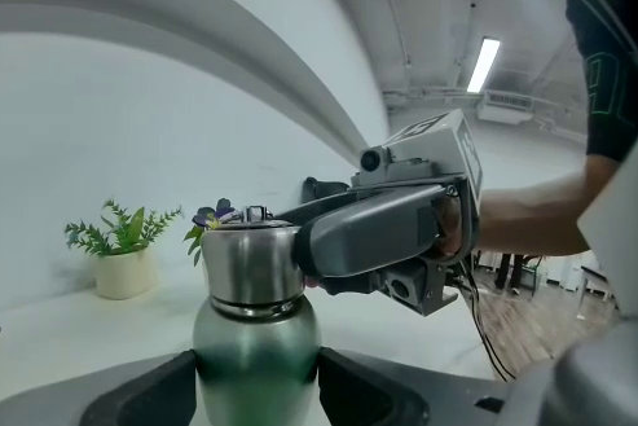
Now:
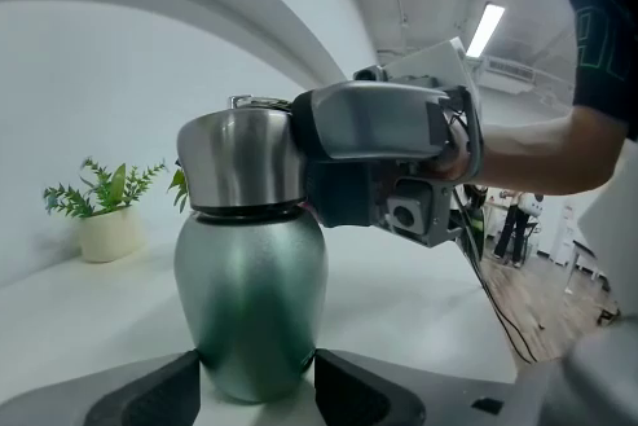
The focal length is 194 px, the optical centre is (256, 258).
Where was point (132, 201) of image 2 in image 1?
[148, 242]
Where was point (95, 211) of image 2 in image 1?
[113, 250]
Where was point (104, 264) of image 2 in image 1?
[118, 301]
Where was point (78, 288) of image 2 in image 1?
[93, 322]
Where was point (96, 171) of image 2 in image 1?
[116, 212]
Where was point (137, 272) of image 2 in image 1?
[150, 313]
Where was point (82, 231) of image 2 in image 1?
[99, 267]
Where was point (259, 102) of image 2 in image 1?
[268, 210]
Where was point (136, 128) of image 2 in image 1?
[156, 173]
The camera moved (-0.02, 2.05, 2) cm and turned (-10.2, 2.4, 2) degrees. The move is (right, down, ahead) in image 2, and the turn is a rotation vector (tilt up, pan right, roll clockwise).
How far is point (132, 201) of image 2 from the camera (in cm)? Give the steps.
In image 1: (148, 242)
Lens distortion: too large to triangulate
Depth: about 33.0 cm
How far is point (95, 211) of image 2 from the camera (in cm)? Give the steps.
In image 1: (113, 250)
Lens distortion: too large to triangulate
Depth: about 27.4 cm
